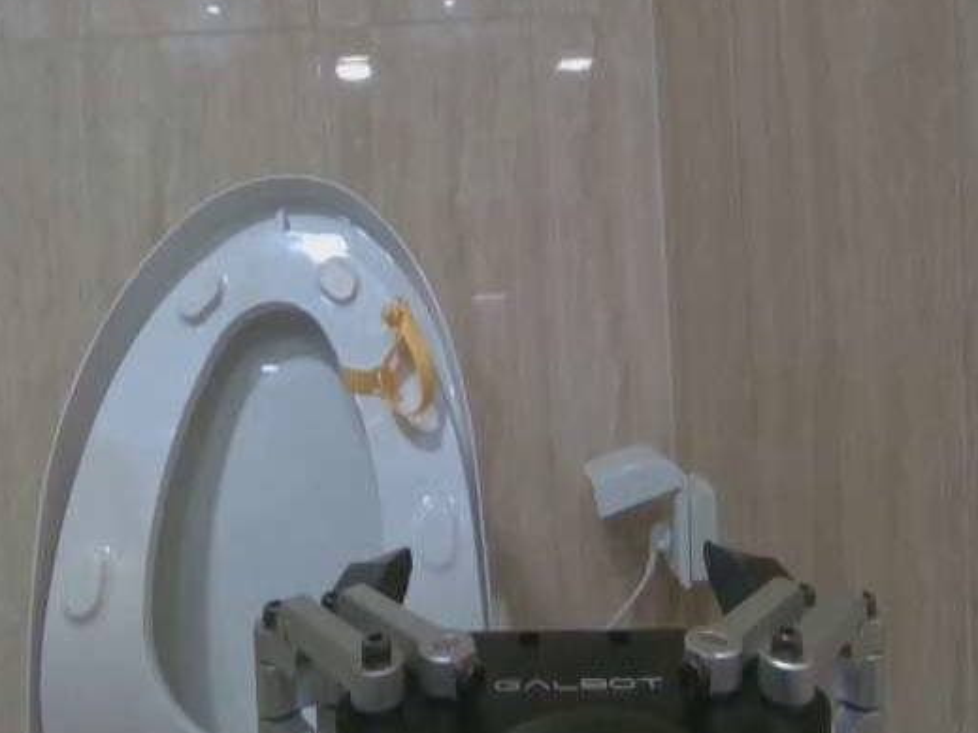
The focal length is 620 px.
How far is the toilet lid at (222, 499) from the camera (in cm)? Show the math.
True size: about 37.0 cm
Opposite edges: (44, 499), (477, 499)
Apparent size = 477 - 44 = 433 px
Distance from the camera = focal length * true size / apparent size = 620 * 37.0 / 433 = 53.0 cm
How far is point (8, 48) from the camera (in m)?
0.80
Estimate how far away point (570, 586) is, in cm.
88.7
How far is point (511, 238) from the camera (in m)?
0.88
